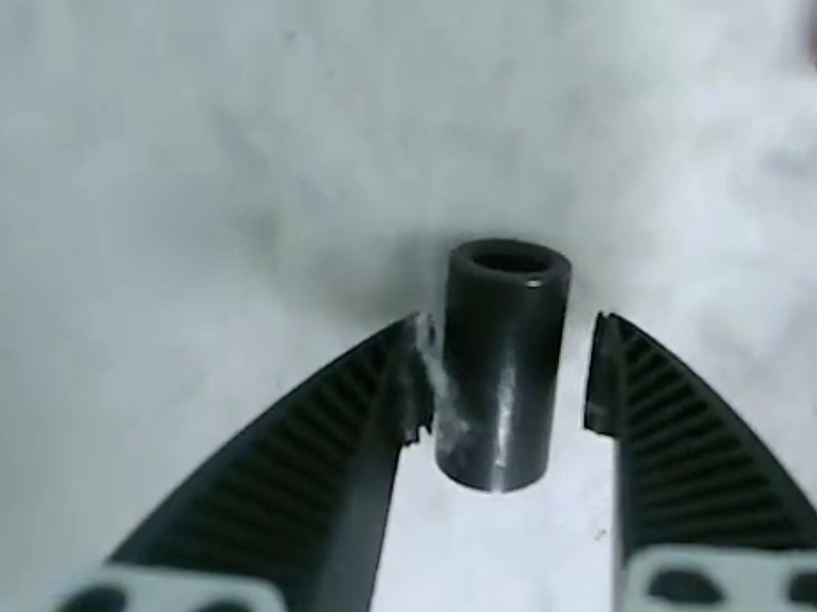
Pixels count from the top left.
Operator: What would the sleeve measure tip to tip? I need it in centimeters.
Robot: around 4.0 centimeters
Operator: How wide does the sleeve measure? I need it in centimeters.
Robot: around 1.8 centimeters
